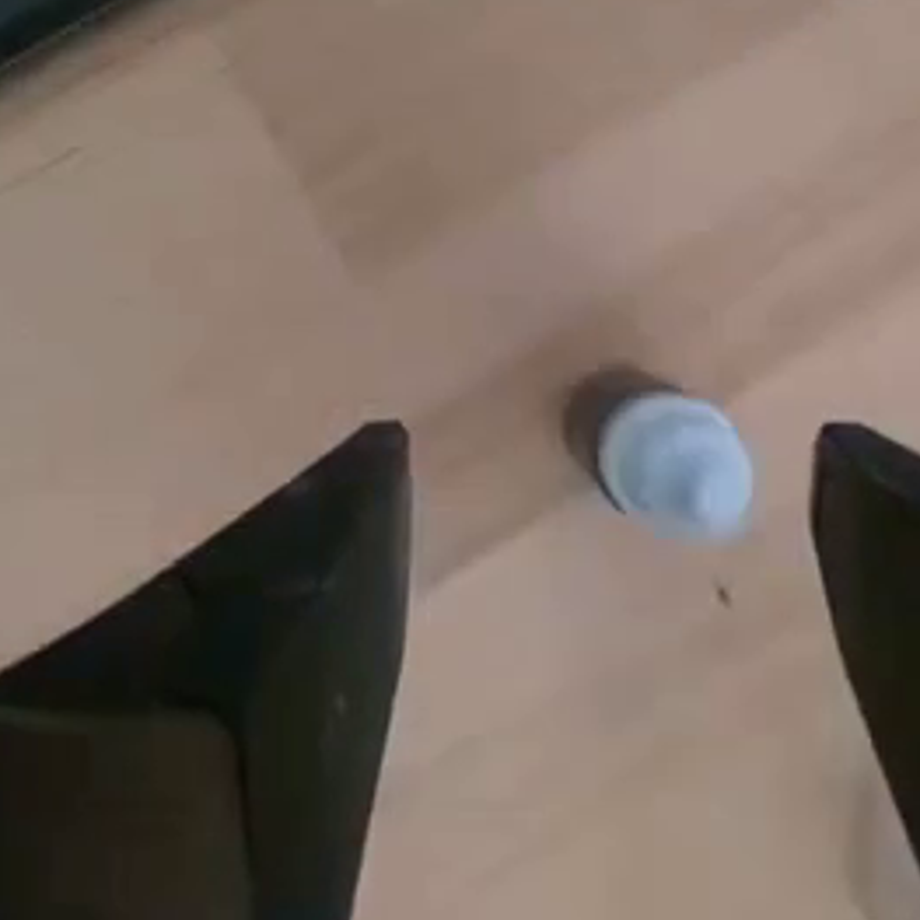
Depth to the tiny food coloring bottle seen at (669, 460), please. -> 15.1 cm
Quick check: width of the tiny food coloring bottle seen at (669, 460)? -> 1.8 cm
